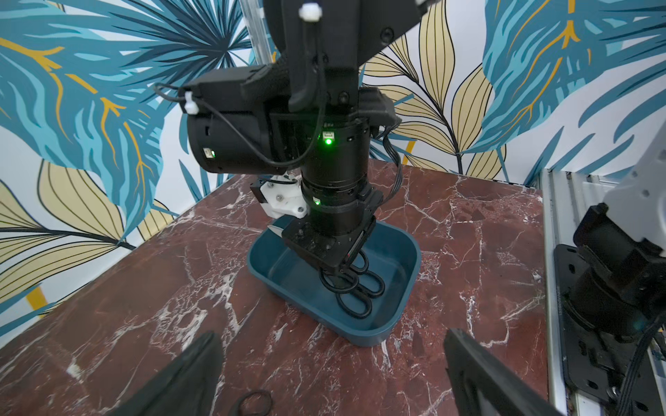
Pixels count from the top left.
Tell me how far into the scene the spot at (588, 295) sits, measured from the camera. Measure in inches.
10.5 inches.
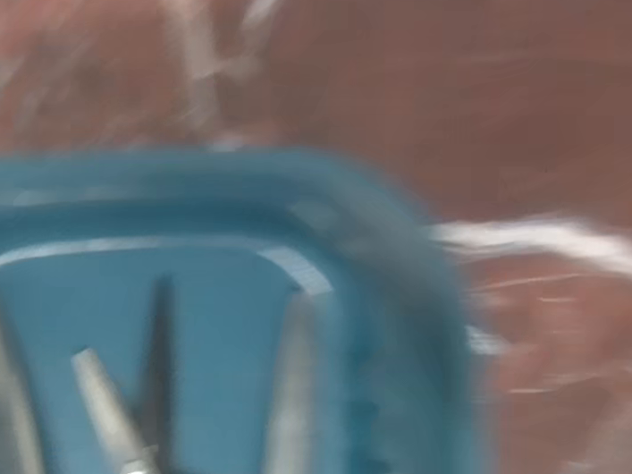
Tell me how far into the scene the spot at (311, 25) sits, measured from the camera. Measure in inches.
8.6 inches.
